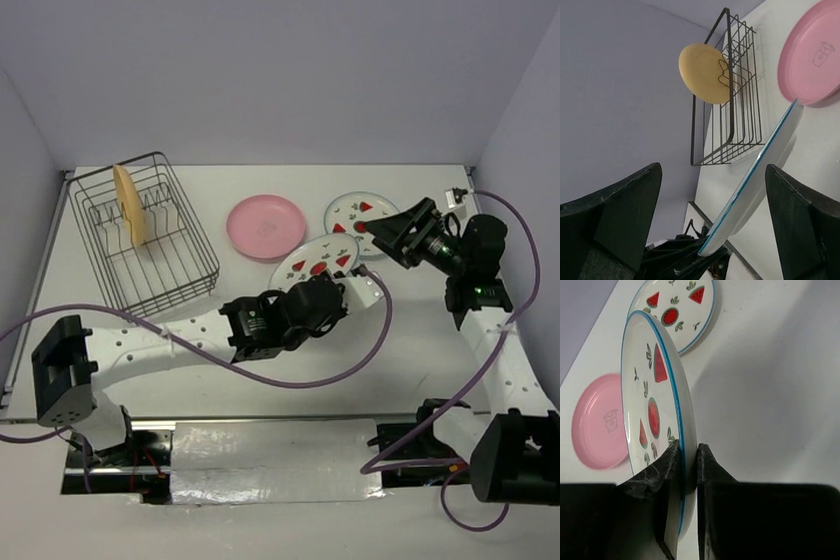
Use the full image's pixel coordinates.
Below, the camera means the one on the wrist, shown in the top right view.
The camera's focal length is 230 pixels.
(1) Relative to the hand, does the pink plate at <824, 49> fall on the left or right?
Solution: It's right for the pink plate at <824, 49>.
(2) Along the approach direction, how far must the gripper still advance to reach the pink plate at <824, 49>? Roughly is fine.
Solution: 12 inches from the fingertips.
